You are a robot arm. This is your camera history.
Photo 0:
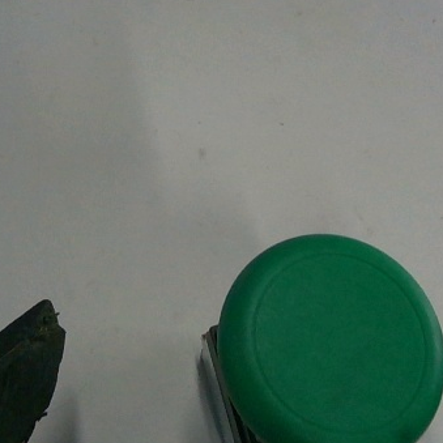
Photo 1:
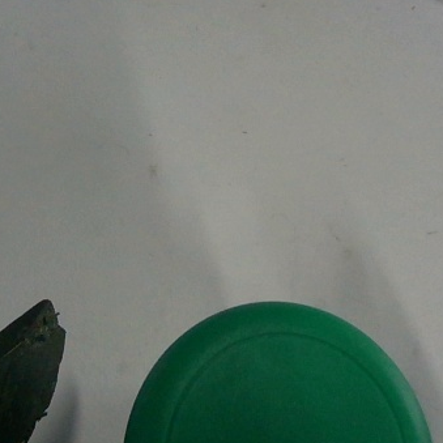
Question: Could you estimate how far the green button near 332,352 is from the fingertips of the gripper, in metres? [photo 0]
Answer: 0.019

